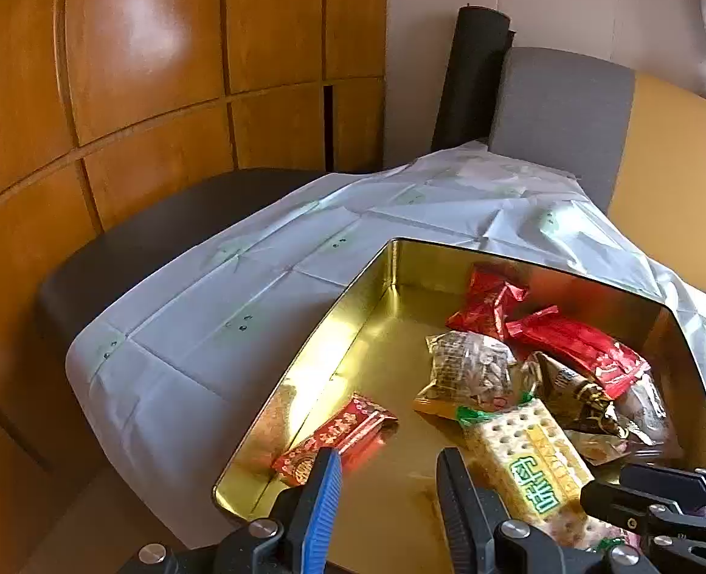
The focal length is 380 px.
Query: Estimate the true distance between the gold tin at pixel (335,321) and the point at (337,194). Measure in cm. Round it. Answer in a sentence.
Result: The distance of the gold tin at pixel (335,321) from the point at (337,194) is about 36 cm.
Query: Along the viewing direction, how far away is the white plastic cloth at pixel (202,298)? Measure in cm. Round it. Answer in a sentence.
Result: Measured from the camera, the white plastic cloth at pixel (202,298) is 37 cm away.
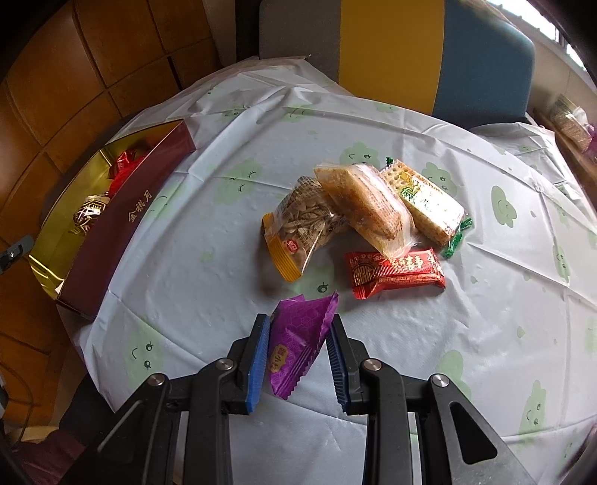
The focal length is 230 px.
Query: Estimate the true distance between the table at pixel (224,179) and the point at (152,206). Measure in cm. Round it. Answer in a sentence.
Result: The distance of the table at pixel (224,179) from the point at (152,206) is about 9 cm.
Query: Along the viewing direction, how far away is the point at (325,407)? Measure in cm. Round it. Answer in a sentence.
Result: Measured from the camera, the point at (325,407) is 12 cm away.
